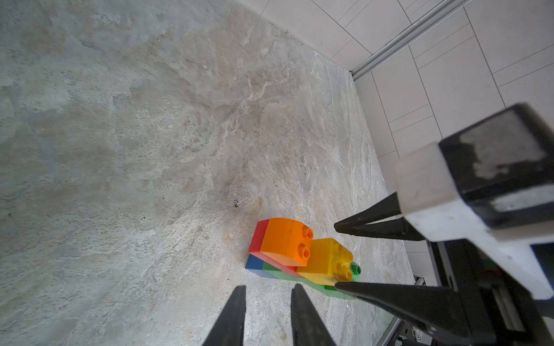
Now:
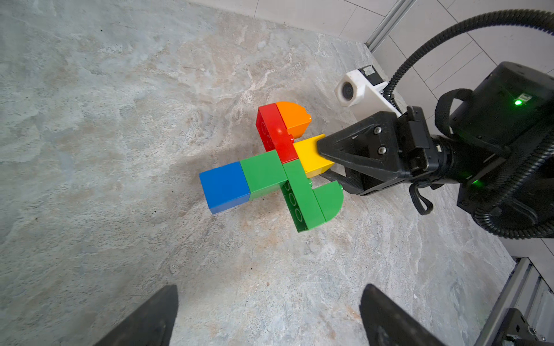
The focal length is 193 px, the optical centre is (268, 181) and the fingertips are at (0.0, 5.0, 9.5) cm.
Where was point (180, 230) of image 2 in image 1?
[167, 238]
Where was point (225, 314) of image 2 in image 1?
[201, 320]
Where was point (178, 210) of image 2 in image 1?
[167, 218]
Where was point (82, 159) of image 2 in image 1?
[67, 150]
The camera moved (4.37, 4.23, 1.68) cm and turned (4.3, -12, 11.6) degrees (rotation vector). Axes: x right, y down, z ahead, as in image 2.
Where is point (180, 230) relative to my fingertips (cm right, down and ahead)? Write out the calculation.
Same point in image 1: (167, 238)
Lens distortion: small
Without the rotation = (167, 238) rotated by (-4.3, 12, -11.6) degrees = (226, 264)
Shift in x = 226 - 180 = 46 px
Pixels from centre = 226 - 268 = -42 px
Depth = (focal length * move right - pixels from centre * move ahead) / shift = (193 * 4.37 - (-42) * 1.68) / 46 = (843.41 - (-70.56)) / 46 = 913.97 / 46 = 19.9 cm
Right of the camera ~ -9.0 cm
Down from the camera ~ 4.7 cm
Offset = (right, down, depth) - fingertips = (-9.0, 4.7, 19.9) - (0.0, 5.0, 9.5) = (-9.0, -0.3, 10.4) cm
Between the fingers? no
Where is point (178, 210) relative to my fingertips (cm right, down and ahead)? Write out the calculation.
Same point in image 1: (167, 218)
Lens distortion: small
Without the rotation = (167, 218) rotated by (-4.3, 12, -11.6) degrees = (222, 244)
Shift in x = 222 - 178 = 44 px
Pixels from centre = 222 - 268 = -46 px
Depth = (focal length * move right - pixels from centre * move ahead) / shift = (193 * 4.37 - (-46) * 1.68) / 44 = (843.41 - (-77.28)) / 44 = 920.69 / 44 = 20.9 cm
Right of the camera ~ -9.7 cm
Down from the camera ~ 2.9 cm
Offset = (right, down, depth) - fingertips = (-9.7, 2.9, 20.9) - (0.0, 5.0, 9.5) = (-9.7, -2.1, 11.4) cm
Between the fingers? no
